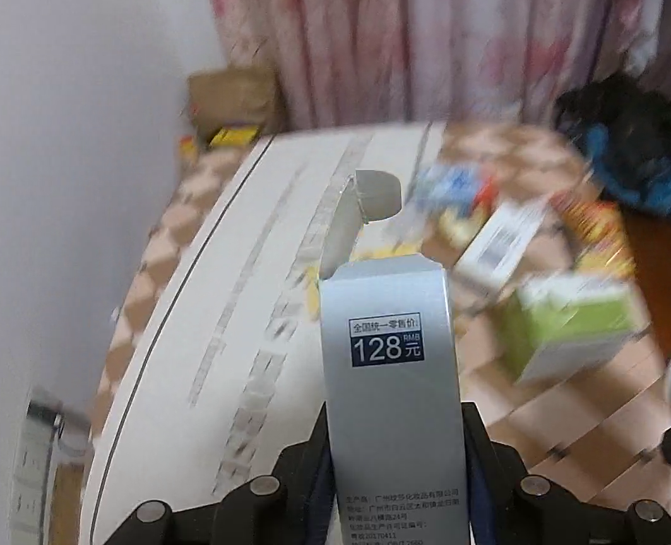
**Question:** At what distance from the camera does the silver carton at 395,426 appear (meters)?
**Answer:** 0.082 metres or so.

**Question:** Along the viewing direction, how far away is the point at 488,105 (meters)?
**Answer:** The point at 488,105 sits about 1.011 metres away.

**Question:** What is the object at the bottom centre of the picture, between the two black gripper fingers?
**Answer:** It is a tall, pale carton with its top flap open.

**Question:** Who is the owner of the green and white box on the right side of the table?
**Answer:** The photo does not show who owns that box, so I cannot tell.

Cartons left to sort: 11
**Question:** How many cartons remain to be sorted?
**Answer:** There are 11 cartons left to sort.

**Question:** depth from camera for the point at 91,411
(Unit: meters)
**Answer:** That's 0.696 metres.

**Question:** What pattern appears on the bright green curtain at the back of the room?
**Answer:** The curtain is pinkish, not green.

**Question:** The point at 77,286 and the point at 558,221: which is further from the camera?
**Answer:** The point at 77,286 is the farther one.

